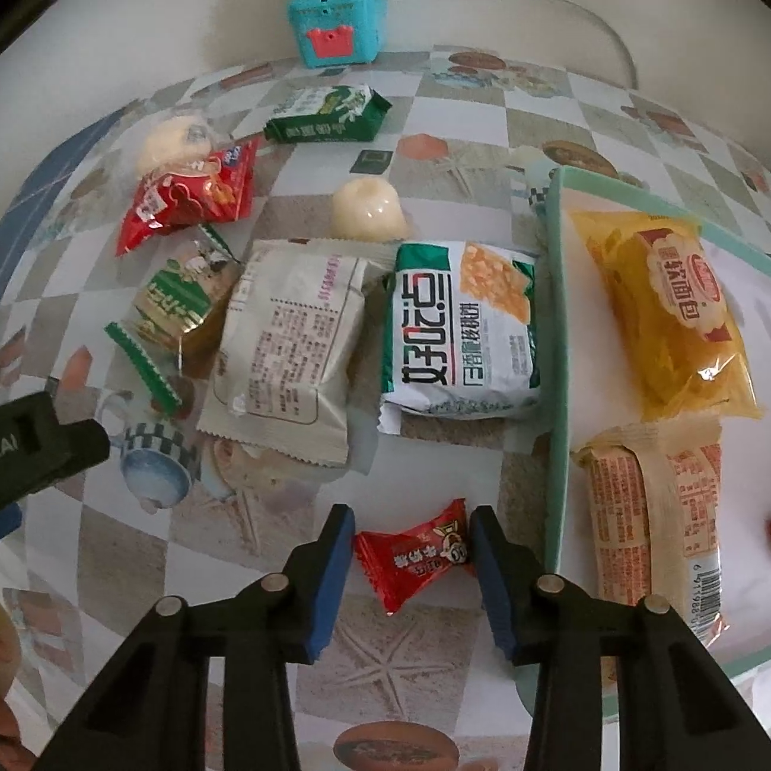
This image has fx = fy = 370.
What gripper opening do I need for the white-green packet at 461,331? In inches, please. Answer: 2.0 inches.
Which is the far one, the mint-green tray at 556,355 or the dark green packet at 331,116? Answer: The dark green packet.
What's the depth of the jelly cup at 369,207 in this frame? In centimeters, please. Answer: 12.1 centimeters.
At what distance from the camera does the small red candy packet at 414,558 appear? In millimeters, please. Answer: 112 millimeters.
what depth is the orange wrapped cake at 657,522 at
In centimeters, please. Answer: 9.1 centimeters.
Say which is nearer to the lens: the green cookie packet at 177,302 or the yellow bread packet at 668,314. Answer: The yellow bread packet.
